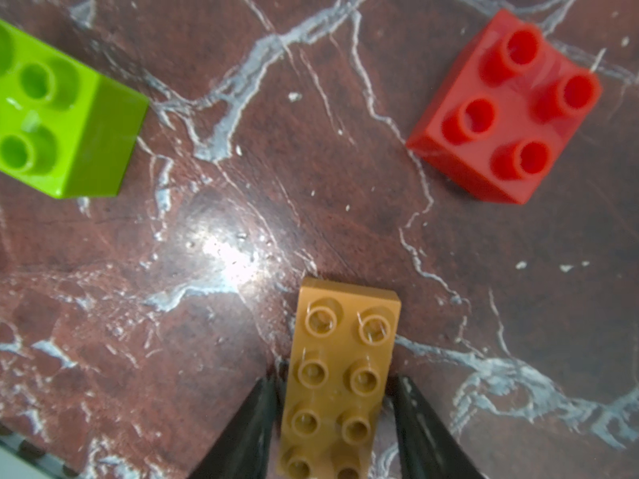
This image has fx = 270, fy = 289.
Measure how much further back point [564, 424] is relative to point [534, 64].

About 37 millimeters further away.

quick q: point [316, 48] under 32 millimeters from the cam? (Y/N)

N

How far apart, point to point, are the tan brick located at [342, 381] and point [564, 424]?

88 millimeters or so.

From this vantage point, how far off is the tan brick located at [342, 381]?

I'd say 85 millimeters.

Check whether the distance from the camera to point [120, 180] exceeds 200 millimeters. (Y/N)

N

